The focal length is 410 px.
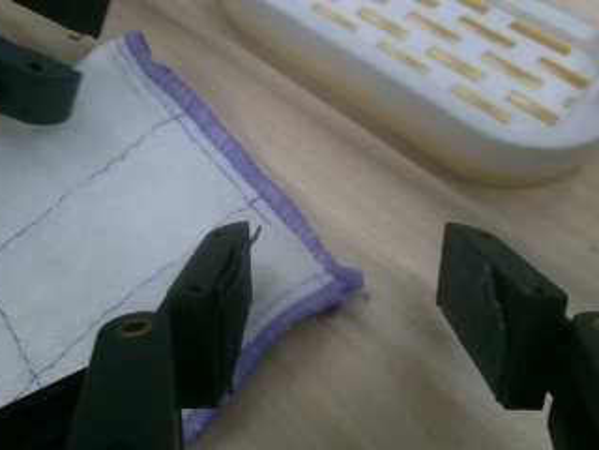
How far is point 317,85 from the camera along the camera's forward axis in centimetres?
15.4

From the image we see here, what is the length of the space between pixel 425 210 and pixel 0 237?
14.6cm

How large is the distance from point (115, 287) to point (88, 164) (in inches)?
1.92

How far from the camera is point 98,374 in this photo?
0.182 feet

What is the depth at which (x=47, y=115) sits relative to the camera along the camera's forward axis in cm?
13.4

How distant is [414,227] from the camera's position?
0.429ft

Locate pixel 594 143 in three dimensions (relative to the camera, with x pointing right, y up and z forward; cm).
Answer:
(8.1, 2.2, 10.9)

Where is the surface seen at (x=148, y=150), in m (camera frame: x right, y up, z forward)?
(-0.054, 0.027, 0.148)

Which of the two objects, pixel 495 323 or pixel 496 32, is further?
pixel 496 32

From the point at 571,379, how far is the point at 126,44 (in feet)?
0.576

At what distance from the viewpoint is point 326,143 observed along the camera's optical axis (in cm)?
14.6

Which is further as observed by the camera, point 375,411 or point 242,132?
point 242,132

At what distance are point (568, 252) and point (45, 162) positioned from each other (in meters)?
0.182

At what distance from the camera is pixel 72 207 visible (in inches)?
5.68

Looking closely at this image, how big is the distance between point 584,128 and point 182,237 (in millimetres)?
122

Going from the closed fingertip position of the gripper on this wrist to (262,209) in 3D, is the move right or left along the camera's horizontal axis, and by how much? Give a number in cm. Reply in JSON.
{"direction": "left", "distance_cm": 2.3}

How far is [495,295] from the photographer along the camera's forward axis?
2.92 inches

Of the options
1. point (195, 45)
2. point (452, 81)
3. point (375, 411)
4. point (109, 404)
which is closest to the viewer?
point (109, 404)

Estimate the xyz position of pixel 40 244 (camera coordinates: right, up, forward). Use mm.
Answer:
(-89, -7, 141)

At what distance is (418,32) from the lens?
0.144m

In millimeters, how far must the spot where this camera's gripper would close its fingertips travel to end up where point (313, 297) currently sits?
19

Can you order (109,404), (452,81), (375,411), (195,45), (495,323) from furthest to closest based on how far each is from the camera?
(195,45), (452,81), (375,411), (495,323), (109,404)

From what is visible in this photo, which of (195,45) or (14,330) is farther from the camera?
(195,45)

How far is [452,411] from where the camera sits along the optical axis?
4.37 inches

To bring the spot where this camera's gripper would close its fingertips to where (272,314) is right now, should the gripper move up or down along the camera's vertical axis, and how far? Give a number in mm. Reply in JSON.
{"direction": "down", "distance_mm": 20}

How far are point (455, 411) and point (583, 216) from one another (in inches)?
2.87

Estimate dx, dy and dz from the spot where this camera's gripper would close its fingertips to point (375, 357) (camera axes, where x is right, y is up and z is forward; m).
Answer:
(0.011, -0.032, 0.006)
